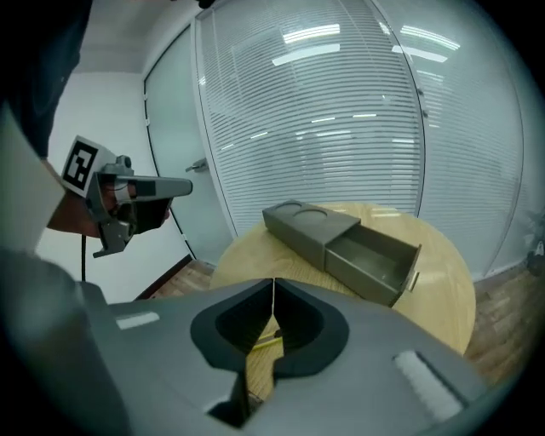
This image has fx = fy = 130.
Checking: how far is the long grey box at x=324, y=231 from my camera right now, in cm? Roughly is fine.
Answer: 23
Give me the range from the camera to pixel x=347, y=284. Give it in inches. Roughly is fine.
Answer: 7
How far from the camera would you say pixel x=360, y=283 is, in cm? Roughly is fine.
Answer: 15
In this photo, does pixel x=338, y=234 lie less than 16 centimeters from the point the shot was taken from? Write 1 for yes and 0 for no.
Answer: 0
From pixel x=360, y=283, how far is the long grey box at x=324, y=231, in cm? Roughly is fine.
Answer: 11
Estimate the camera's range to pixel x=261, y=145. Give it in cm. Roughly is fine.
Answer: 60
